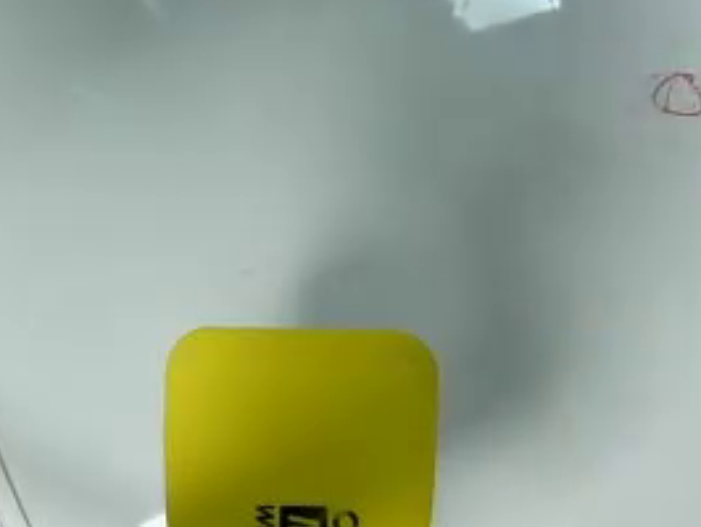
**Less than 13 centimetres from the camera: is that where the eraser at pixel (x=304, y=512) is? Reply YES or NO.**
YES.

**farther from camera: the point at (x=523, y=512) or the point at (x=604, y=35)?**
The point at (x=604, y=35).

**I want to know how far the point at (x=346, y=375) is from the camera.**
8.8 centimetres.

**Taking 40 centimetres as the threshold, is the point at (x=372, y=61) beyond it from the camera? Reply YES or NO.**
NO.

